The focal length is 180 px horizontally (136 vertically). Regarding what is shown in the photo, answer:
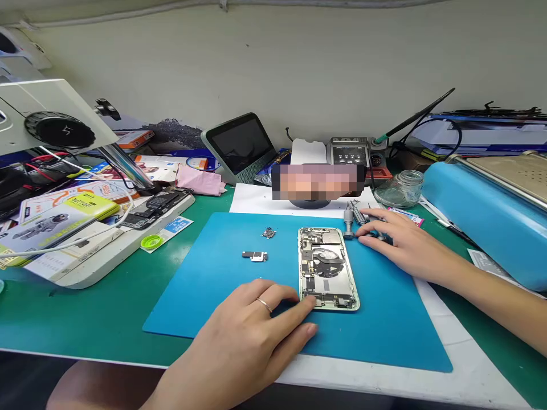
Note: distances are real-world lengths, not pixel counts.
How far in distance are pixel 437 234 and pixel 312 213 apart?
213 mm

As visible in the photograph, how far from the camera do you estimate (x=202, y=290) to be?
24.5 centimetres

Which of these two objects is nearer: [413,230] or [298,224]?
[413,230]

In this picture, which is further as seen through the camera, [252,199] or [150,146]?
[150,146]

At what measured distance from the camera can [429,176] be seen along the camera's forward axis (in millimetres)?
336

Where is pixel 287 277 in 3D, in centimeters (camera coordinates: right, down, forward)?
(2.0, 13.1, 24.9)

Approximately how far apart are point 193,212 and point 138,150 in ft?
1.07

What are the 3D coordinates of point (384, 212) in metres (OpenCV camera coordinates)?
(0.177, 0.016, 0.282)

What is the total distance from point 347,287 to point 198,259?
220 millimetres

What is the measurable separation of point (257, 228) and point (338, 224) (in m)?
0.14

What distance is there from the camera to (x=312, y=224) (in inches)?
12.52

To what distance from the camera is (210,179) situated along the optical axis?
1.271ft

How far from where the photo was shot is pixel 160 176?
1.337ft

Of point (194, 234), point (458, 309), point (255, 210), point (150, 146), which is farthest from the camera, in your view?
point (150, 146)

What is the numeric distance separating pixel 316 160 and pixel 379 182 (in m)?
0.15

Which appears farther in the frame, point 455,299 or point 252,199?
point 252,199

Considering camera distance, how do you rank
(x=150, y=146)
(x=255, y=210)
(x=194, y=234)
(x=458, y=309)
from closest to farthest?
(x=458, y=309) < (x=194, y=234) < (x=255, y=210) < (x=150, y=146)

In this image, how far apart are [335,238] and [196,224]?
0.829ft

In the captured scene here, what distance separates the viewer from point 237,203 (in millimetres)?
373

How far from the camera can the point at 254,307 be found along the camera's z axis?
18.1 centimetres

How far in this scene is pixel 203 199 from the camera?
1.322ft

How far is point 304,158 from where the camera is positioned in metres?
0.40

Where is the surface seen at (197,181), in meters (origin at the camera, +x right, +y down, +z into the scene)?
(-0.166, -0.067, 0.395)
